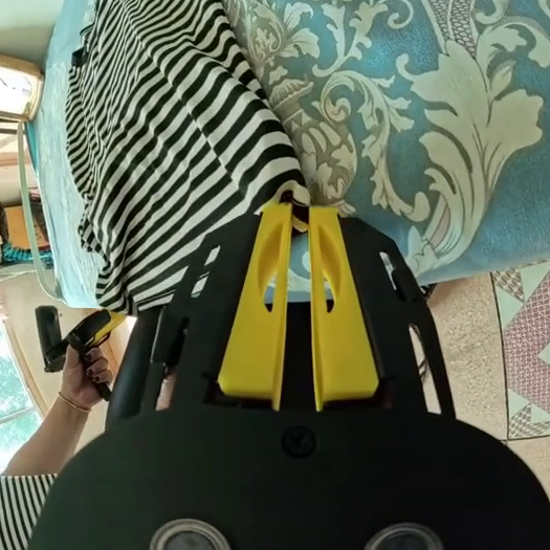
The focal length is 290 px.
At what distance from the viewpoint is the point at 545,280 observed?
437 millimetres

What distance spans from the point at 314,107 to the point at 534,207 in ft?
0.423

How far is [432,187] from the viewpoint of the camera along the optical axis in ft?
0.398

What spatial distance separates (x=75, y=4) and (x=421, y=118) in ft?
2.805

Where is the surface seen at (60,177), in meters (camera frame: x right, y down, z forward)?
(-0.628, -0.245, 0.689)

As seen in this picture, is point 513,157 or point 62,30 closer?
point 513,157

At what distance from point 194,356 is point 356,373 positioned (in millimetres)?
39

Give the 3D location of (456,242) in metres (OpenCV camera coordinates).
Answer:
(0.089, -0.013, 0.127)

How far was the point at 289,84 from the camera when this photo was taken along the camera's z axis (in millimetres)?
155

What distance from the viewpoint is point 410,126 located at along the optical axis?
11.8cm

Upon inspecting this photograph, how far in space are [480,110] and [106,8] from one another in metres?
0.543

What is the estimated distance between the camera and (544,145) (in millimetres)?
82

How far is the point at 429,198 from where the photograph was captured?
124mm

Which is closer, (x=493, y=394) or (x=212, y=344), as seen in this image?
(x=212, y=344)

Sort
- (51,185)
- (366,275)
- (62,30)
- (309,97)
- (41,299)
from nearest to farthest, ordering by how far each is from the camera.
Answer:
(366,275)
(309,97)
(62,30)
(51,185)
(41,299)

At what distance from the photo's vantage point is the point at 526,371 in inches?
20.14

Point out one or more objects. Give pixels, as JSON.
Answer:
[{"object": "shirt", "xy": [161, 103]}]

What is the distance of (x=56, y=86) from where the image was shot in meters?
0.602
